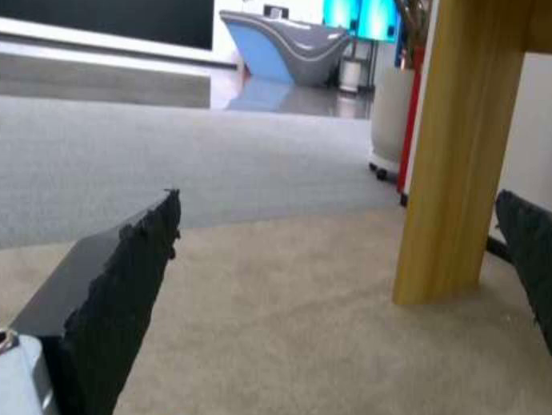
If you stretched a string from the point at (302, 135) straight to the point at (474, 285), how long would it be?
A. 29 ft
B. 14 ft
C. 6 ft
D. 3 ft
C.
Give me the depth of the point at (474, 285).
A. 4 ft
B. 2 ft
A.
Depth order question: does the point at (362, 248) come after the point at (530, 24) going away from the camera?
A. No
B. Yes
B.
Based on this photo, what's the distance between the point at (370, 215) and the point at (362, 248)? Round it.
1 ft.
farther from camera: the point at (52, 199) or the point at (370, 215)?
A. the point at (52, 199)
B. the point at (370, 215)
B.
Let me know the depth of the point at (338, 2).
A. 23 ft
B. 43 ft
A.
